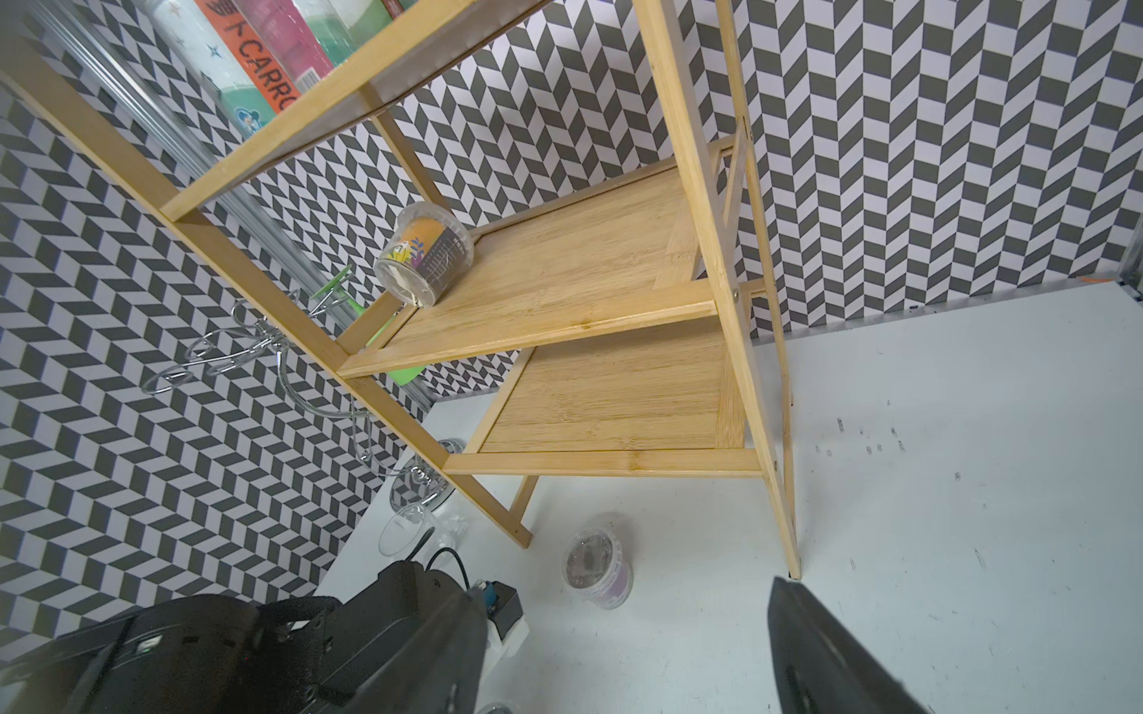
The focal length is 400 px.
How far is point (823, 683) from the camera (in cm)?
6.8
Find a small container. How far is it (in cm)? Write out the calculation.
Position in the image: (424, 254)
Edge pixels: (388, 291), (455, 217)
Apparent size = √((455 - 388)² + (291 - 217)²) = 100 px
True size ≈ 8.9 cm
Distance = focal length × true size / apparent size = 400 × 8.9 / 100 = 35.6 cm
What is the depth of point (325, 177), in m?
0.614
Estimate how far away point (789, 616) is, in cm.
8.0
